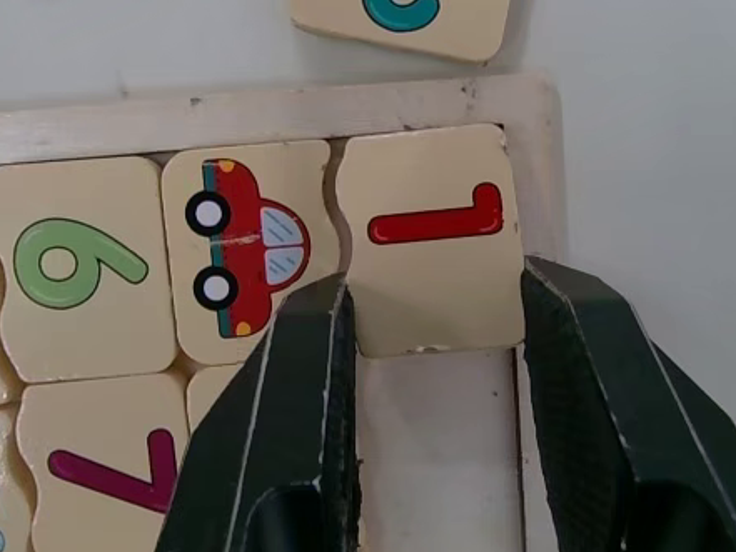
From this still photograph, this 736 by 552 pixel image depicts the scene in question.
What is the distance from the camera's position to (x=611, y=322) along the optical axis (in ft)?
0.254

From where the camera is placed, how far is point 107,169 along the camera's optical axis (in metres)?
0.102

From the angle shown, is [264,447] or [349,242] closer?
[264,447]

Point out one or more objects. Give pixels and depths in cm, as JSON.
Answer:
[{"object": "car picture tile", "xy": [249, 247], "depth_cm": 10.5}]

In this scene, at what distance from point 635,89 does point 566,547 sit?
72mm

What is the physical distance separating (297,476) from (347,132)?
5.9 centimetres

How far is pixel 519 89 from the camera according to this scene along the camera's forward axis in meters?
0.104

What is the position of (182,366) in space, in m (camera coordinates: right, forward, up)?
(-0.031, 0.108, -0.015)

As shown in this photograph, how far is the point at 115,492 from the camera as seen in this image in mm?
110

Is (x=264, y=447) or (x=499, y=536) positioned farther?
(x=499, y=536)

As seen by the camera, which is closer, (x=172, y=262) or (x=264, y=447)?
(x=264, y=447)

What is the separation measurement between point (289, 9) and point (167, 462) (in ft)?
0.251

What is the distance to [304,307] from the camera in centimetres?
8.7

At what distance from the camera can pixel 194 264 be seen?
0.105 m

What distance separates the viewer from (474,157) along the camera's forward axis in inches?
3.86

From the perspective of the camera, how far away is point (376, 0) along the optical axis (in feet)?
0.328

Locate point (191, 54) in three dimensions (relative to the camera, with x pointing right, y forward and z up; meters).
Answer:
(-0.028, 0.103, 0.035)

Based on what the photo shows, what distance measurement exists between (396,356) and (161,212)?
0.142ft
